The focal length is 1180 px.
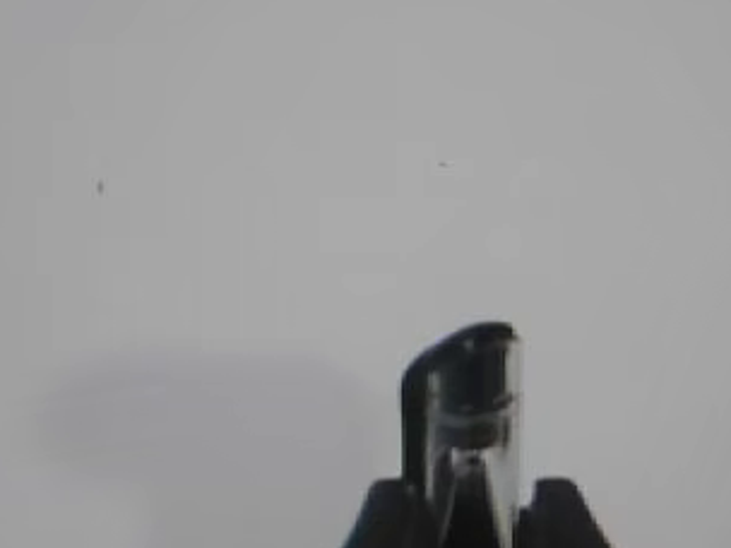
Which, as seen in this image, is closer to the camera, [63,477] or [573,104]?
[63,477]

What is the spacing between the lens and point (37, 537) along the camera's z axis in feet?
1.080

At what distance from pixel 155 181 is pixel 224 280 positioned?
56 mm

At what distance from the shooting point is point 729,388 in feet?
1.113

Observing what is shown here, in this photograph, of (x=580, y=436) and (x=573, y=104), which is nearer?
(x=580, y=436)

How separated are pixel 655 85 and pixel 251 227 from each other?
16.0 cm

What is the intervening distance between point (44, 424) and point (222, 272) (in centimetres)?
7.2

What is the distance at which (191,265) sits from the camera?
391 mm

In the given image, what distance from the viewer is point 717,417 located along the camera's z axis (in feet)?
1.094

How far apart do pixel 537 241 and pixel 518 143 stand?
49mm

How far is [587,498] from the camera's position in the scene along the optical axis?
12.59 inches

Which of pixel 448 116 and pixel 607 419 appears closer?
pixel 607 419

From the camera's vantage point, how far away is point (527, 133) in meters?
0.422

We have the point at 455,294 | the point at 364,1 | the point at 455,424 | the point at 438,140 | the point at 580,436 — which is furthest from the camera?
the point at 364,1

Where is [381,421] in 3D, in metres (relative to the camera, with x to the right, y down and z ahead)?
(0.005, 0.043, 0.343)

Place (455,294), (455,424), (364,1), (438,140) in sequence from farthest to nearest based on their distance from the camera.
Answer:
1. (364,1)
2. (438,140)
3. (455,294)
4. (455,424)

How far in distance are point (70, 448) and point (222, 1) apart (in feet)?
0.709

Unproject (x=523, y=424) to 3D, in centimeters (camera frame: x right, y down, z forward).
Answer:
(4.5, 4.3, 33.8)

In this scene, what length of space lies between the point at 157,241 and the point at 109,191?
32mm

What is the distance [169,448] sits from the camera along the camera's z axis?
34.4 cm

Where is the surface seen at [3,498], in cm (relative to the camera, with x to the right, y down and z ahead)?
(-9.9, 6.2, 33.8)

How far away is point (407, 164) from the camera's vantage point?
1.362ft

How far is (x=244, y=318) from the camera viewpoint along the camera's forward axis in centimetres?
37.4
